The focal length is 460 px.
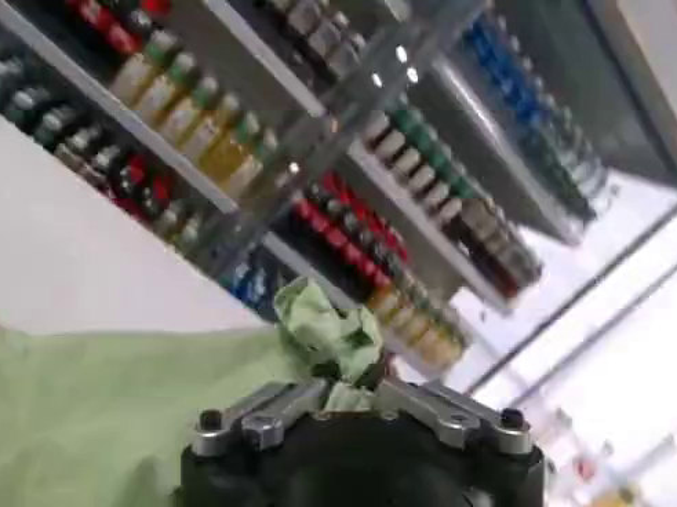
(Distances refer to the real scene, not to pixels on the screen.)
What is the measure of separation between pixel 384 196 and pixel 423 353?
22.94 inches

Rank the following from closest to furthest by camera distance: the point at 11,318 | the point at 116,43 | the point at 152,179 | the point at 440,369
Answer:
1. the point at 11,318
2. the point at 116,43
3. the point at 152,179
4. the point at 440,369

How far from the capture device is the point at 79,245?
40.3 centimetres

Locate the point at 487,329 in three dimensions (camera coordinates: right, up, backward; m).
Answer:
(0.745, -0.384, -2.310)

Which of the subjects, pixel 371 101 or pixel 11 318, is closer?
pixel 11 318

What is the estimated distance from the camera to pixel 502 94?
4.649ft

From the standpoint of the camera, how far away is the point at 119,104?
1.097 m

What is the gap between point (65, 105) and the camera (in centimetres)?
122.7

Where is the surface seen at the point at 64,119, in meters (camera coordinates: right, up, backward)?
(-0.713, 0.349, -1.148)

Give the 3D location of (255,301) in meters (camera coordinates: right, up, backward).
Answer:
(-0.254, -0.145, -1.380)

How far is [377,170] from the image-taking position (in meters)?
1.338

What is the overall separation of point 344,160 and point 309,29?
1.519ft

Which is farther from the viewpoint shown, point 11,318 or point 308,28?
point 308,28

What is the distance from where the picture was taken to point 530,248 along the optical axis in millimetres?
1620

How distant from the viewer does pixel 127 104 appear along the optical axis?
1124 millimetres

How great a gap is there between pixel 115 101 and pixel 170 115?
0.436ft

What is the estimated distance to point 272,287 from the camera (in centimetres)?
146.5

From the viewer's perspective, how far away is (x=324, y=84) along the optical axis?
4.195 feet

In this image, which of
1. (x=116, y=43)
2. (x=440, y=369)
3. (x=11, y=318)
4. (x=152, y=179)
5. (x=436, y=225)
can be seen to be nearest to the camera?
(x=11, y=318)

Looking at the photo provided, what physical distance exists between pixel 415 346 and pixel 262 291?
22.98 inches

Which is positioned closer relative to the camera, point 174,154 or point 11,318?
point 11,318

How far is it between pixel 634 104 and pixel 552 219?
0.430 metres

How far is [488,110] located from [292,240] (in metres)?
0.733
